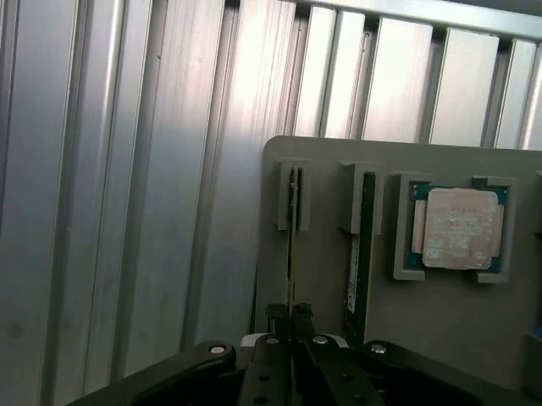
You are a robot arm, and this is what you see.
Operator: Which is closer: the ram at (293, 222), the grey holder at (441, 326)?
Robot: The ram.
Operator: What's the depth to the square silver processor at (462, 227) in mm?
Robot: Approx. 176 mm.
Operator: Looking at this photo, what's the depth of the spot at pixel (509, 223) in mm?
Robot: Approx. 179 mm.
Operator: In the actual world, the spot at pixel (117, 119) is how far from the spot at pixel (53, 226) in mm?
Robot: Approx. 72 mm.
Operator: Depth estimate for the spot at pixel (162, 154), please. In mm, please.
Robot: Approx. 190 mm.
Operator: What's the depth to the spot at pixel (117, 119) in mm?
Robot: Approx. 189 mm.
Operator: How far off is the spot at pixel (303, 223) from whoever took this picture in mm?
Robot: Approx. 164 mm.
Operator: Please report the distance between the lens and the spot at pixel (53, 226). In mm, please.
Robot: Approx. 191 mm.
